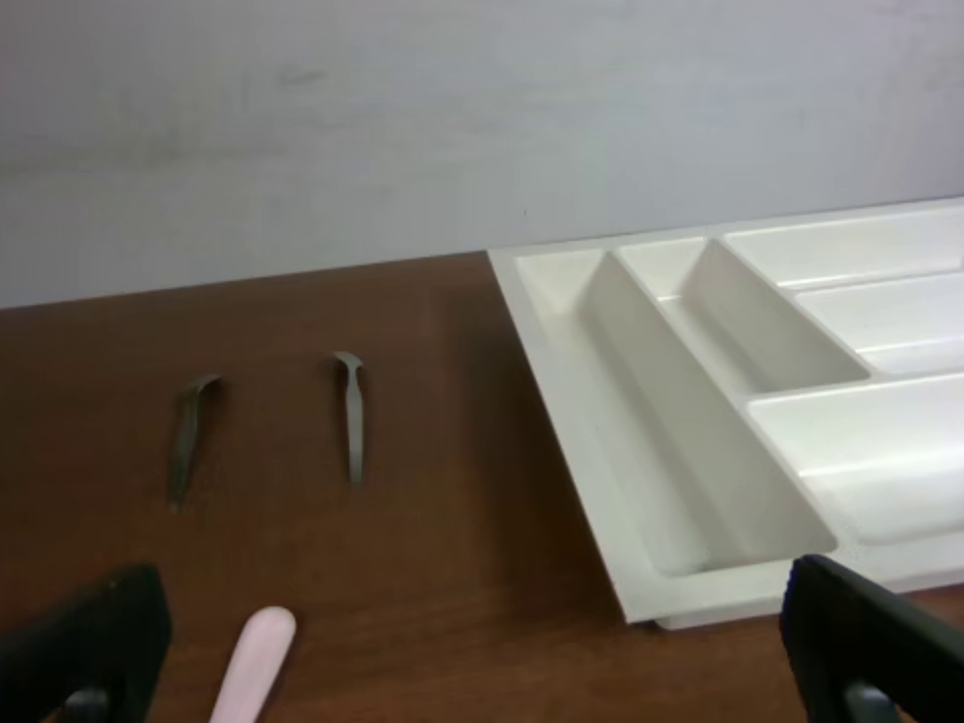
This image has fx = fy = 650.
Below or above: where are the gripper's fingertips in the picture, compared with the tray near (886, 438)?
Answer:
Below
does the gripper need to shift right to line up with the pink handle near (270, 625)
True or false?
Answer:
False
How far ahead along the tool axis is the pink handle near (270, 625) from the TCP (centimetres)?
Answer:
13.0
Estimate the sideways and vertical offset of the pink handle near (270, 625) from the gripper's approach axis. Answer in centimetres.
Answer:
left: 9.0, then down: 15.2
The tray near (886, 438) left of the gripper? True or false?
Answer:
False
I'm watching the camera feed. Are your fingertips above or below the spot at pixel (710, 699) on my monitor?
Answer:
Above
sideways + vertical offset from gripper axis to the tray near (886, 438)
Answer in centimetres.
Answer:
right: 21.5, then down: 11.5
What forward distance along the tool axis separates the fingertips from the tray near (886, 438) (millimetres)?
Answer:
220
